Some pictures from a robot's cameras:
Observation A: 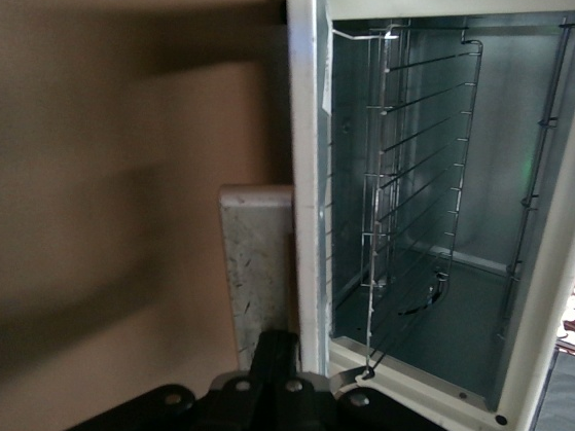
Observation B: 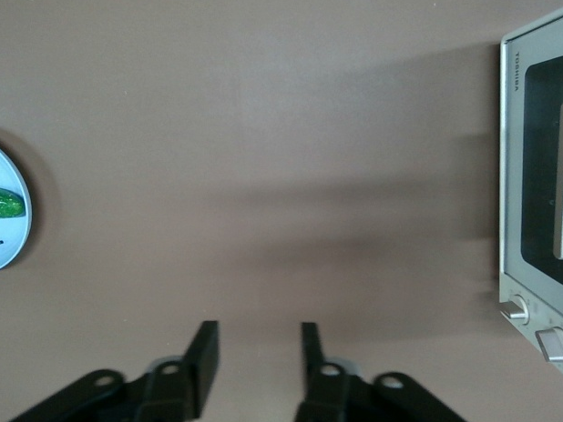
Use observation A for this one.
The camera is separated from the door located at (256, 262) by fifteen centimetres.
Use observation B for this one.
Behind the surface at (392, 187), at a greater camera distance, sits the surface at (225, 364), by eight centimetres.
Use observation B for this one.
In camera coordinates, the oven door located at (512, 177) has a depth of forty-three centimetres.
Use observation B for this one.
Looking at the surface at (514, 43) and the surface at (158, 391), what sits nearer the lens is the surface at (158, 391).
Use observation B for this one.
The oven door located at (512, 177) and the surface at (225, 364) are forty-nine centimetres apart.
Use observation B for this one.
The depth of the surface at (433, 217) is forty-nine centimetres.
